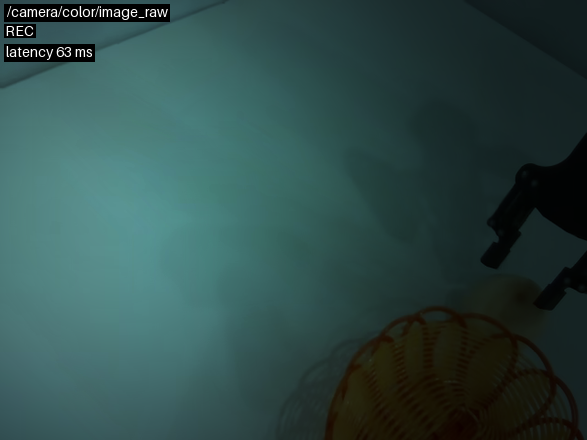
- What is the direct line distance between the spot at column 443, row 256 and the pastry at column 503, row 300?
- 0.068 m
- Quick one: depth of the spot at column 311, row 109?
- 0.530 m
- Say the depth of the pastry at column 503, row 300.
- 0.403 m
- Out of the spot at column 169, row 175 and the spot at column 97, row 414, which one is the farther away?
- The spot at column 169, row 175
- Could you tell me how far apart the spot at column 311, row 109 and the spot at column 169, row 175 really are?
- 0.173 m
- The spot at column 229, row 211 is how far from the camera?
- 0.414 m
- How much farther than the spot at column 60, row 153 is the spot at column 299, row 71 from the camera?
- 0.167 m
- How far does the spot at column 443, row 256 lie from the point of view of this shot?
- 0.459 m
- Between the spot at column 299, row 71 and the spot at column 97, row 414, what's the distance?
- 0.387 m
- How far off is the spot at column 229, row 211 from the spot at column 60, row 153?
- 0.125 m
